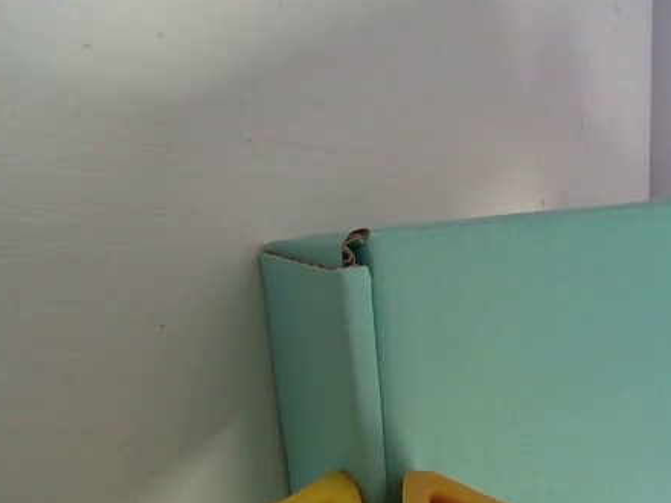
Looking at this photo, what's the depth of the box @ (619,378)? Report lengths in cm. A rough figure will do. Return JSON. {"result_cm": 11}
Pixel (64,448) is how far from the camera? Report lengths in cm. A rough figure will do. Return JSON. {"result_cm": 8}
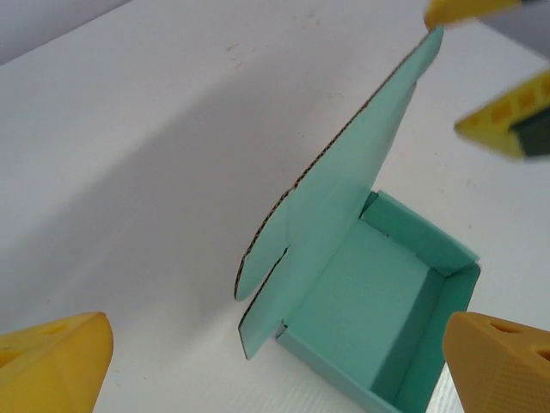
Looking at this photo, what's the depth of the tray @ (379,301)? Report lengths in cm. A rough figure will do. Return JSON. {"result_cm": 29}
Pixel (450,194) is how far from the camera? Report lengths in cm. A rough figure will do. Return JSON. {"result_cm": 37}
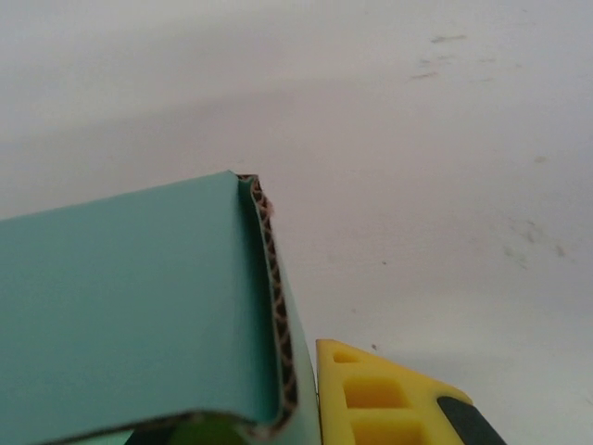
Looking at this photo, what's the depth of pixel (495,282)? Report lengths in cm. A rough figure will do. Return JSON. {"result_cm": 18}
Pixel (524,406) is how far from the camera? Report lengths in cm. A rough figure will do. Return JSON. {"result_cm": 16}
